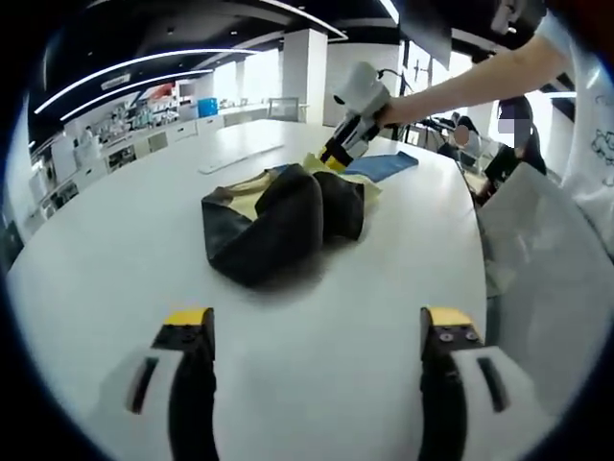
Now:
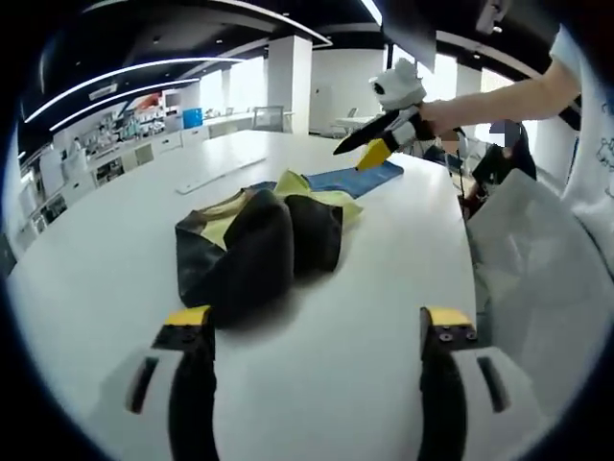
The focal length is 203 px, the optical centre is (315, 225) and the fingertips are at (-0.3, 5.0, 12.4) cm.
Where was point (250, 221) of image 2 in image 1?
[283, 190]
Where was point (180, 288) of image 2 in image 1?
[209, 254]
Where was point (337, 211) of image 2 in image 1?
[359, 188]
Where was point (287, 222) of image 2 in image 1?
[317, 191]
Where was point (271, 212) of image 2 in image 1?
[302, 183]
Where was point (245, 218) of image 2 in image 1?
[278, 188]
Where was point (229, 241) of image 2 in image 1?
[261, 208]
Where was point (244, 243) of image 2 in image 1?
[276, 209]
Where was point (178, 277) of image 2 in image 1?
[206, 244]
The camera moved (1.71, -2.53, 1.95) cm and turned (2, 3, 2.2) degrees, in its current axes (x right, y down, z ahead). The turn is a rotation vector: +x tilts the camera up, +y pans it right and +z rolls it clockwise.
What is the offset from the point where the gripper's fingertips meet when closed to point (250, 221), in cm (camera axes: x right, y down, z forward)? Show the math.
Match in image 1: (283, 190)
Lens distortion: small
Corrected for the turn = (283, 190) rotated by (-2, -3, -2.2) degrees = (271, 198)
Parallax in y = 198 − 221 = -23 px
Pixels from centre = 198 − 225 = -27 px
Depth = (focal length × move down − pixels from centre × move ahead) ÷ parallax = (203 × (-2.53) − (-27) × 1.95) ÷ (-23) = (-513.59 − (-52.65)) ÷ (-23) = -460.94 ÷ (-23) = 20.0 cm
Right of the camera ≈ -6.6 cm
Down from the camera ≈ -0.4 cm
From the fingertips = (right, down, depth) − fingertips = (-6.6, -0.4, 20.0) − (-0.3, 5.0, 12.4) = (-6.3, -5.4, 7.6) cm
Between the fingers? no
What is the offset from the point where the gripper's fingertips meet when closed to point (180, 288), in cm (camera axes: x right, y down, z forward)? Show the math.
Match in image 1: (209, 254)
Lens distortion: too large to triangulate
Depth ≈ 18.1 cm
Right of the camera ≈ -14.9 cm
Down from the camera ≈ 7.0 cm
From the fingertips = (right, down, depth) − fingertips = (-14.9, 7.0, 18.1) − (-0.3, 5.0, 12.4) = (-14.6, 2.0, 5.7) cm
Between the fingers? no
